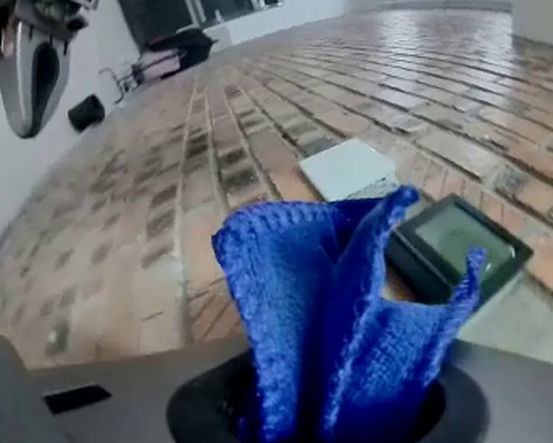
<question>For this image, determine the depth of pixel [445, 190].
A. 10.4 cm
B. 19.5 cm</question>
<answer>B. 19.5 cm</answer>
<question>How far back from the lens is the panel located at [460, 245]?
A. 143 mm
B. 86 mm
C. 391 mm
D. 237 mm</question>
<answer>A. 143 mm</answer>
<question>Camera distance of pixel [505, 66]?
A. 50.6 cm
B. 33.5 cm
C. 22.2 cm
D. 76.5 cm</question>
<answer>B. 33.5 cm</answer>
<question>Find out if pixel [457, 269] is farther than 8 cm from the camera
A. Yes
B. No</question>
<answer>A. Yes</answer>
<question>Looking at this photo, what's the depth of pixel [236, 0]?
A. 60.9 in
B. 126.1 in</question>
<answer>B. 126.1 in</answer>
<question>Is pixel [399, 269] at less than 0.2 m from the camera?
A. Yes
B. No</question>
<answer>A. Yes</answer>
